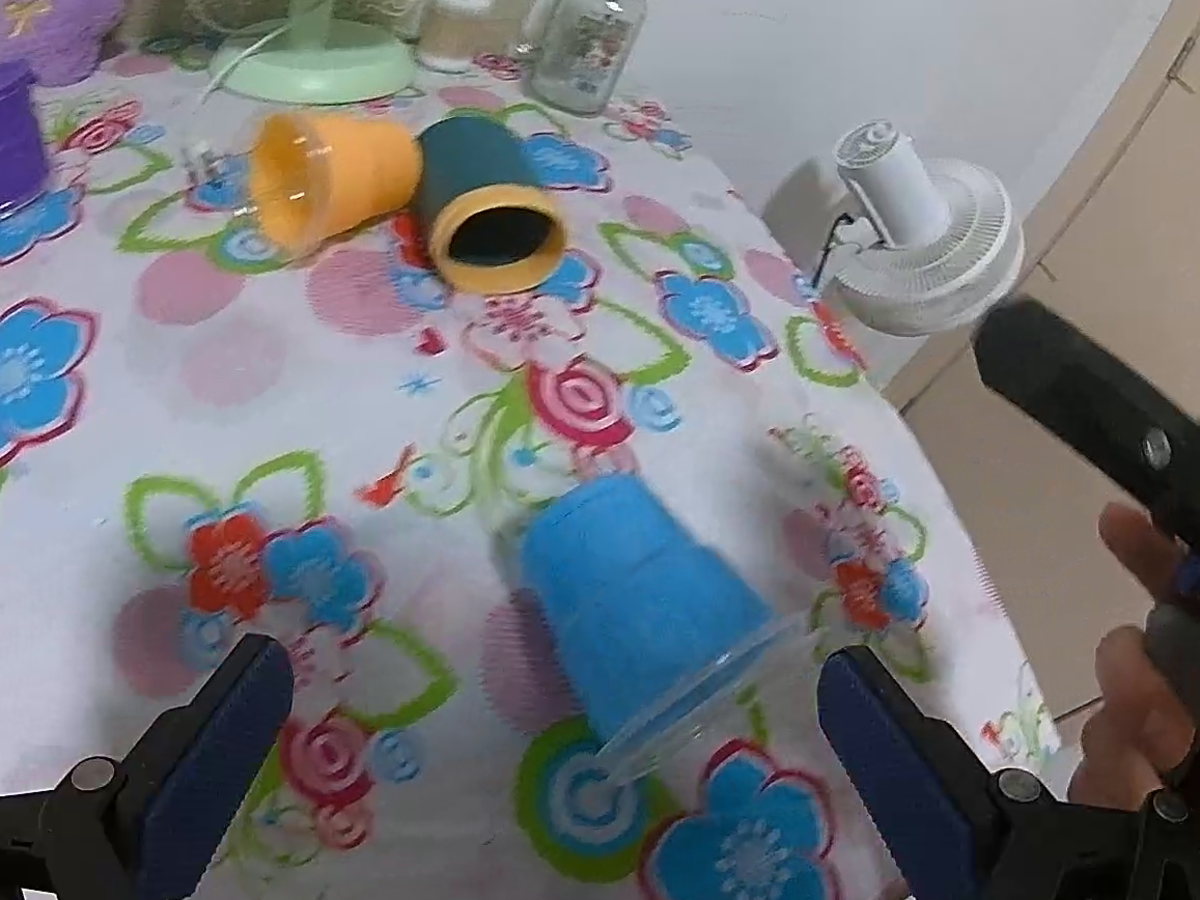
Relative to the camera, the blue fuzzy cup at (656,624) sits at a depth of 16.6 cm.
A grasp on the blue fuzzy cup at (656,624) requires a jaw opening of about 5.4 cm.
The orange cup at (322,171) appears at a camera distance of 25.0 cm.
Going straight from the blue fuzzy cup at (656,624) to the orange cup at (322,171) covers 23.1 cm.
